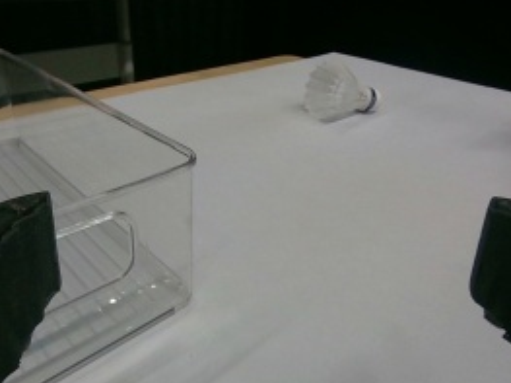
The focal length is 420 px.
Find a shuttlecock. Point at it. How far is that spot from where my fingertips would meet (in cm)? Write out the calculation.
Where the fingertips would meet: at (261, 222), depth ≈ 11.4 cm
Shuttlecock: at (339, 98), depth ≈ 42.6 cm
Ahead = object depth − fingertip depth = 42.6 − 11.4 = 31.2 cm
Right of the fingertips ≈ 10.5 cm
Down from the fingertips ≈ -10.5 cm
Distance = √(ahead² + right² + down²) = √(31.2² + 10.5² + (-10.5)²) = 34.6 cm
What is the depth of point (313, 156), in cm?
36.2
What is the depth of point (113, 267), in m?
0.23
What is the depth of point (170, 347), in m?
0.18
